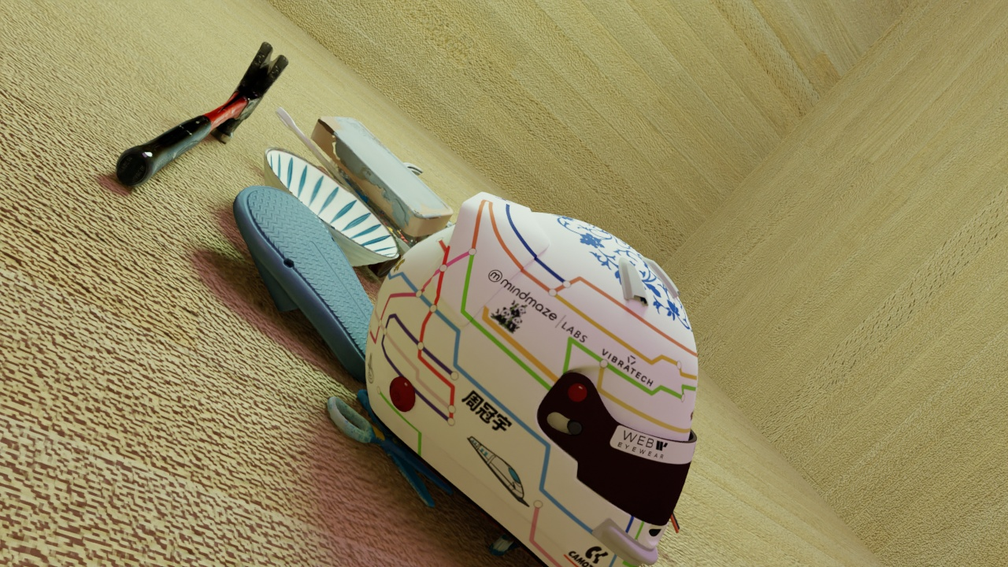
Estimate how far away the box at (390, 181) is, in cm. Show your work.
Edges: (323, 116), (436, 232)
True span parallel to the image plane ≈ 21.1 cm
Apparent span = √((436 − 323)² + (232 − 116)²) = 162 px
Focal length ≈ 720 px
Depth = focal length × true span ÷ apparent span = 720 × 21.1 ÷ 162 = 93.8 cm
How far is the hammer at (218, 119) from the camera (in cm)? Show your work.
Edges: (125, 186), (287, 59)
True span parallel to the image plane ≈ 21.5 cm
Apparent span = √((287 − 125)² + (186 − 59)²) = 206 px
Depth = focal length × true span ÷ apparent span = 720 × 21.5 ÷ 206 = 75.1 cm
